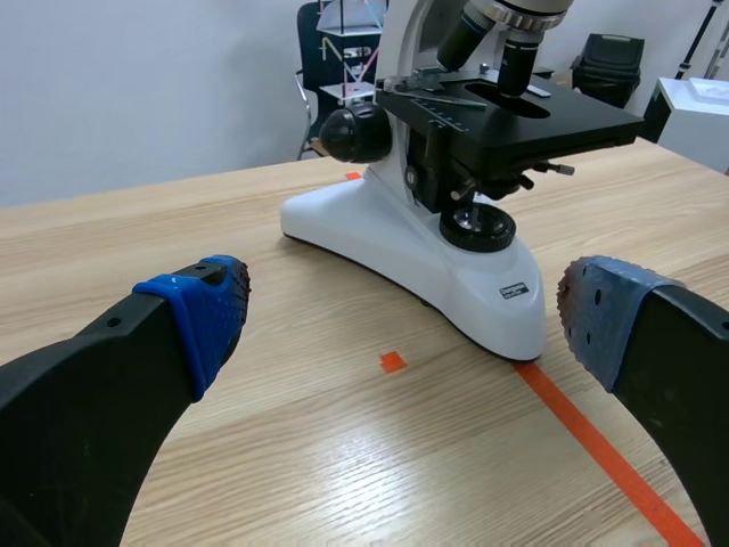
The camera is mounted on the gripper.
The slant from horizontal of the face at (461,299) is 83°.
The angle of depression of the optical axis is 39°.
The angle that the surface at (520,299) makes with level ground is 20°.
